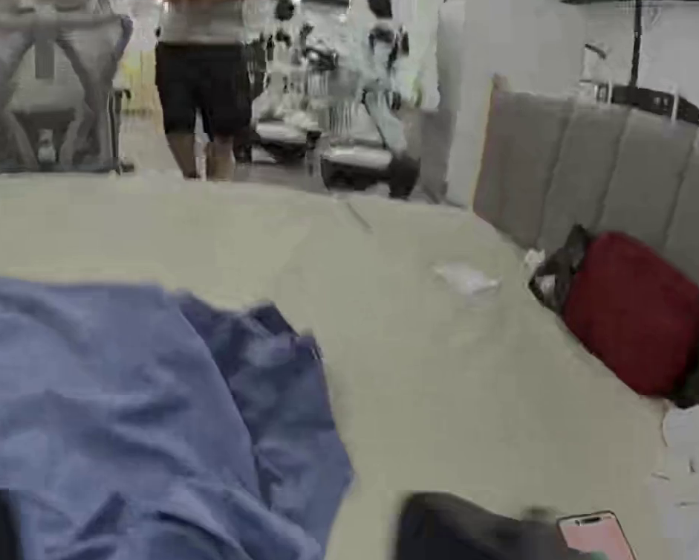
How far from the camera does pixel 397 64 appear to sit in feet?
9.28

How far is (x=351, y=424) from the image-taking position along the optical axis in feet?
1.16

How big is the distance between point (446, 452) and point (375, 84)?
112.36 inches

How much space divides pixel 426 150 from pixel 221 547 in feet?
12.17

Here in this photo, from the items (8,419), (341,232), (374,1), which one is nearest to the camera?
(8,419)

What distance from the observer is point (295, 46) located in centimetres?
337.1

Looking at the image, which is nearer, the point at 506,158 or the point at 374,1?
the point at 506,158

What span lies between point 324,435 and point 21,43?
1192 millimetres

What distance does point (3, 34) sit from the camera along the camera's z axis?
72.5cm

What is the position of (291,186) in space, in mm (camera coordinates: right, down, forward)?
(-405, -687, 3055)

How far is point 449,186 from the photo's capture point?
10.425 ft

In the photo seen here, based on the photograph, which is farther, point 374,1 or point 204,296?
point 374,1

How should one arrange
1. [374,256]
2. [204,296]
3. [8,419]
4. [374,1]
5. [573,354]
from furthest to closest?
[374,1], [374,256], [573,354], [204,296], [8,419]

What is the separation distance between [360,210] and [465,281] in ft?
1.19

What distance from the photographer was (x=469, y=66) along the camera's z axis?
279.4cm

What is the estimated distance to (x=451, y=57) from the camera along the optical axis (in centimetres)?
304.7

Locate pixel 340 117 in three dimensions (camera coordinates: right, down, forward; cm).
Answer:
(-1.9, -146.5, 371.4)

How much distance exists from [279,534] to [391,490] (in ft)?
0.45

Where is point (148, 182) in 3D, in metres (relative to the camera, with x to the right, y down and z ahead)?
(-0.472, -0.244, 0.923)

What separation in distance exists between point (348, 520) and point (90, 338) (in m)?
0.28

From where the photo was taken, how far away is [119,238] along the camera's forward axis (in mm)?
601

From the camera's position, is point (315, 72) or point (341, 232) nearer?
point (341, 232)

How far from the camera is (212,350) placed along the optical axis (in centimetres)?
35.2
